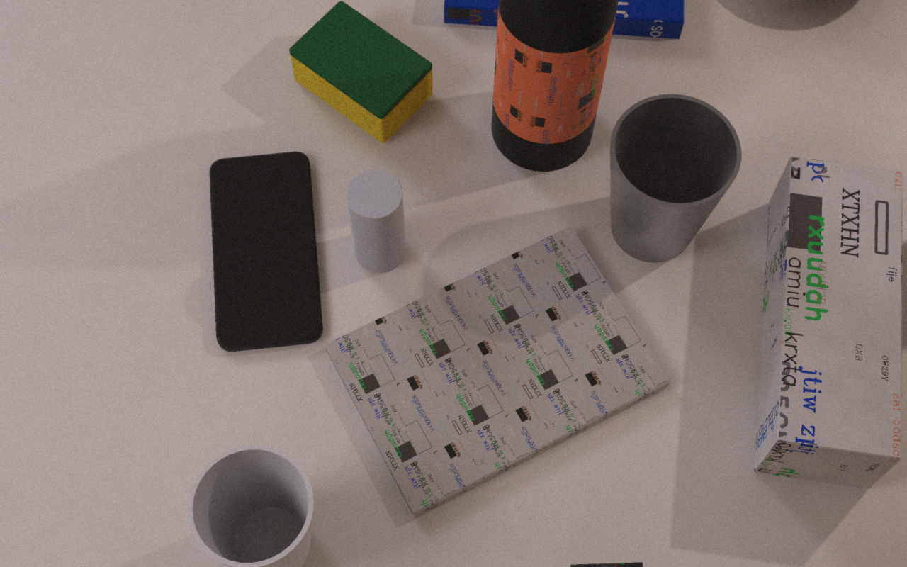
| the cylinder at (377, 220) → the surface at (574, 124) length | 16.1 centimeters. |
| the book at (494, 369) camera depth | 87.7 centimeters. |
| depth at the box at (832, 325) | 82.9 centimeters. |
